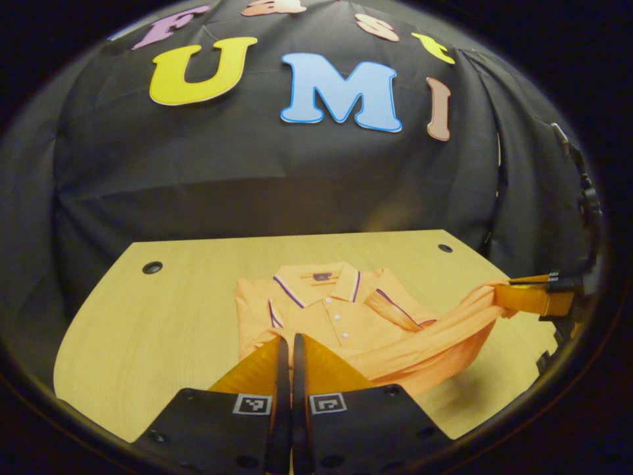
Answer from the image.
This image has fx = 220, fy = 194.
camera range to the spot at (351,168): 58 centimetres
nearest to cam (the spot at (310,268)|the spot at (254,164)): the spot at (310,268)
the spot at (370,332) depth value: 30 centimetres
sensor-to-spot at (171,378) distance: 17 centimetres
